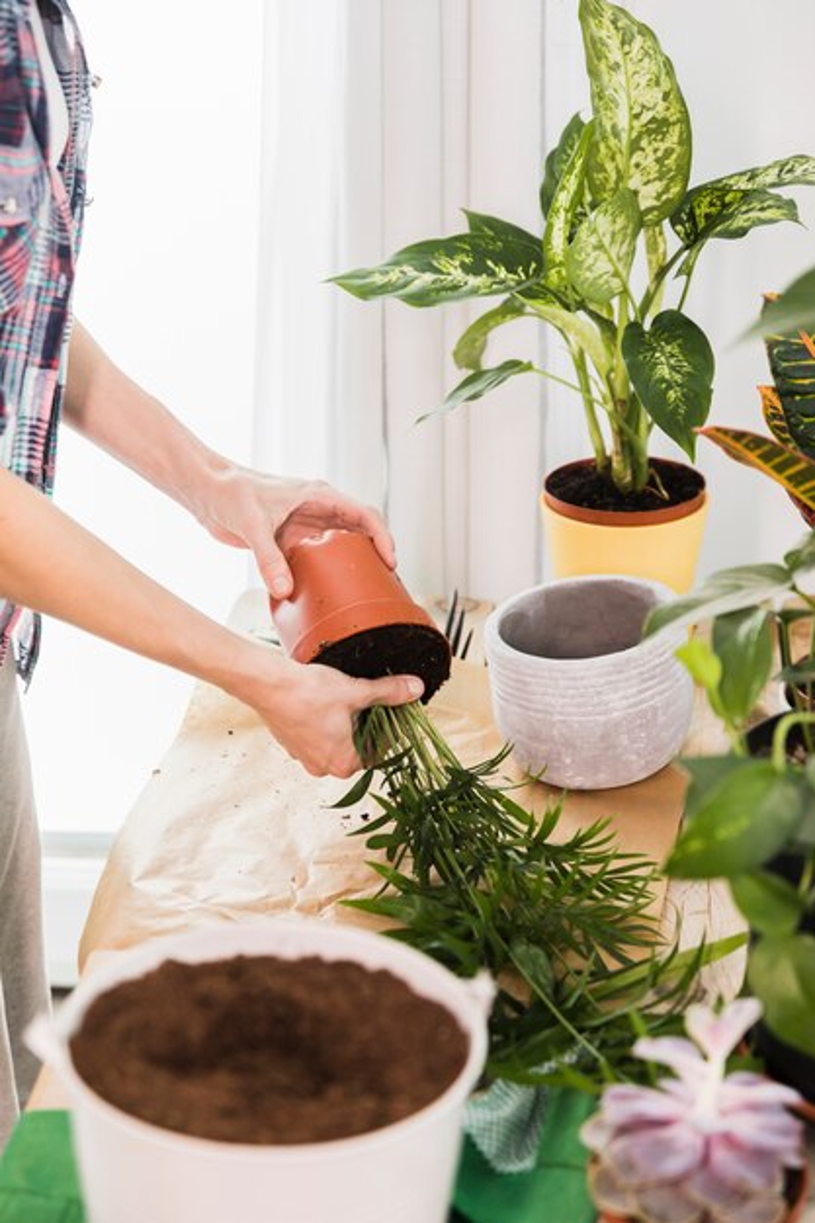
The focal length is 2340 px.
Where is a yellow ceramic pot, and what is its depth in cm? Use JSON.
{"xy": [626, 540], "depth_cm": 203.3}
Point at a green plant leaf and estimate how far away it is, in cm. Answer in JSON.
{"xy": [450, 268], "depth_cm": 202.5}
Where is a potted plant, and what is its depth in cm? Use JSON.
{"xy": [698, 1134], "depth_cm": 129.0}
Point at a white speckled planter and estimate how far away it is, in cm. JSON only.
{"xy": [587, 680], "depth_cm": 175.5}
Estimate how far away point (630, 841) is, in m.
1.77
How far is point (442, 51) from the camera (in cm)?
222.7
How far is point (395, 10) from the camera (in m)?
2.20
